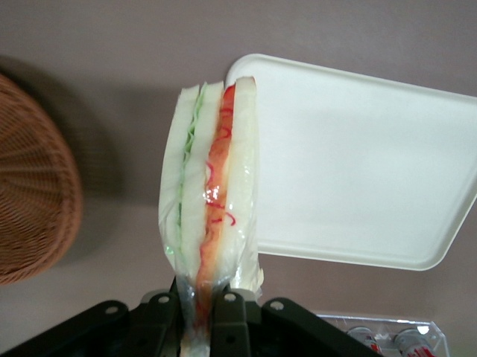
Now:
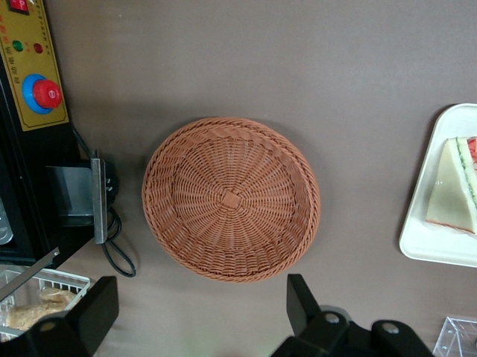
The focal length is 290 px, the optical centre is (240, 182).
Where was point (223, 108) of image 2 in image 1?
out of view
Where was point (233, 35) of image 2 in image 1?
out of view
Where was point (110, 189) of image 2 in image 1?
out of view
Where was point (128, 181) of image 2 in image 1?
out of view
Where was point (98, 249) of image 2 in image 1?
out of view
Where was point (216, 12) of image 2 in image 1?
out of view
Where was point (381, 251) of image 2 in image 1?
hidden
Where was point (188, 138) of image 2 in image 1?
out of view
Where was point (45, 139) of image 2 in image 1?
out of view
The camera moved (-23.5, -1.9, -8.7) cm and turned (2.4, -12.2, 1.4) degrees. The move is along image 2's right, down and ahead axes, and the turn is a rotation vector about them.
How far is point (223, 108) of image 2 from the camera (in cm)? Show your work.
Match in image 1: out of view, so can't triangulate
Depth ≈ 46.8 cm
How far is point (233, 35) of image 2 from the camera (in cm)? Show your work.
Match in image 1: out of view, so can't triangulate
Depth ≈ 43.0 cm
